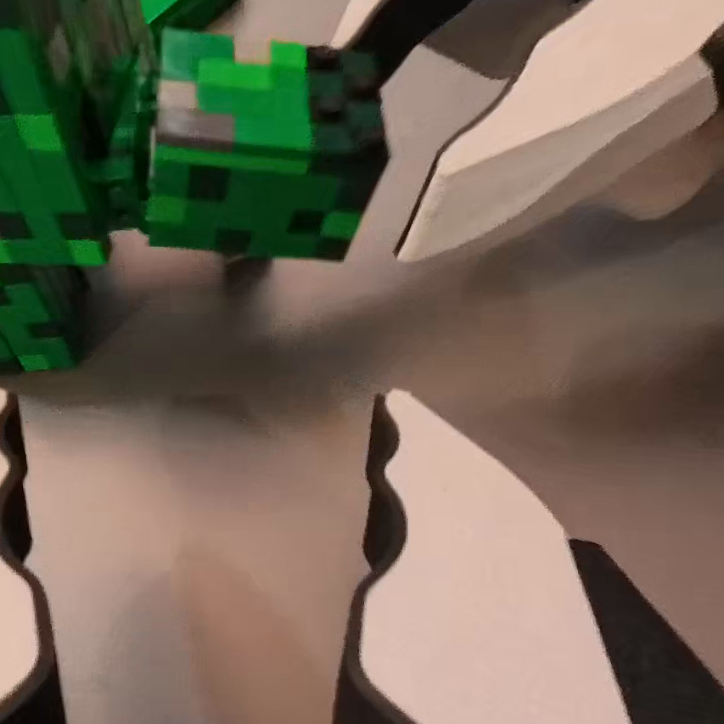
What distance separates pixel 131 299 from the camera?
211 millimetres

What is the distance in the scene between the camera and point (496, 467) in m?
0.110

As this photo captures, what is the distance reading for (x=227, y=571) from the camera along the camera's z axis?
0.541 ft

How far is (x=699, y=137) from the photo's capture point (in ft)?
0.508

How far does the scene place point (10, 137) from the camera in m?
0.127

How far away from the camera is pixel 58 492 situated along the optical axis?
17.5 cm

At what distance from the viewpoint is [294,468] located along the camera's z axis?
18.1 cm

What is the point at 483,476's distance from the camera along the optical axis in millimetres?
107

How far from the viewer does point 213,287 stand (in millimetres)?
214
